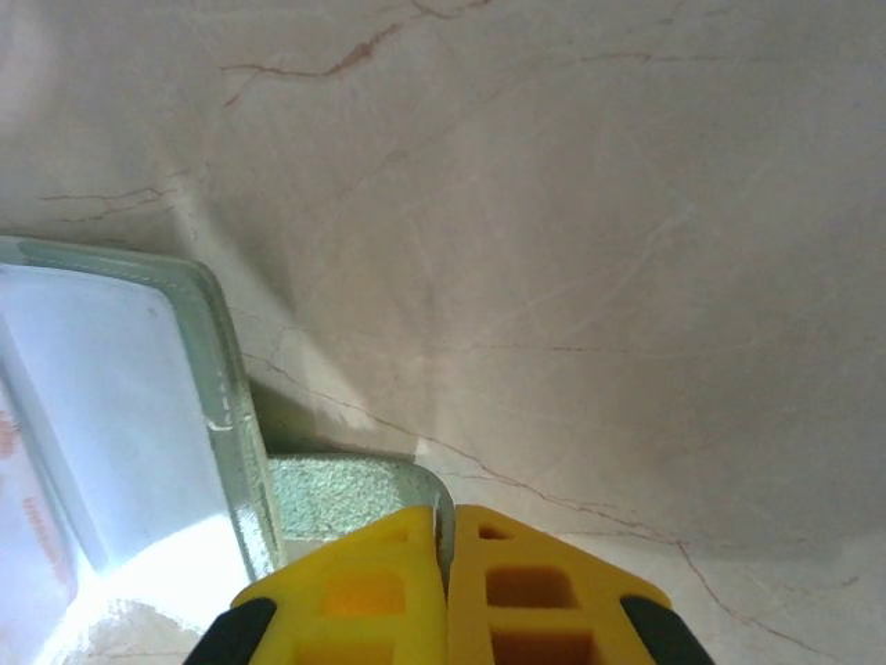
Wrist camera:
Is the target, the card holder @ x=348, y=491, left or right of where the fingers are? left
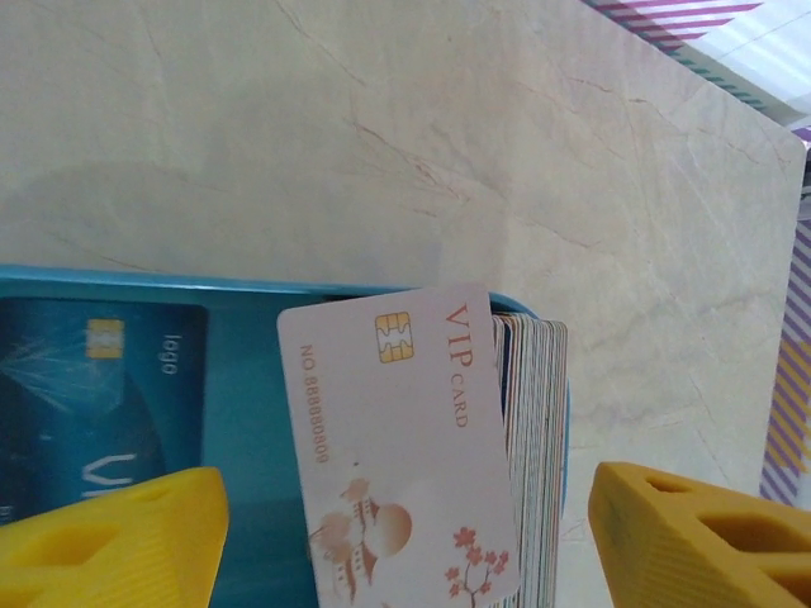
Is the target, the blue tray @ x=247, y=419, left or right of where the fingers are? left
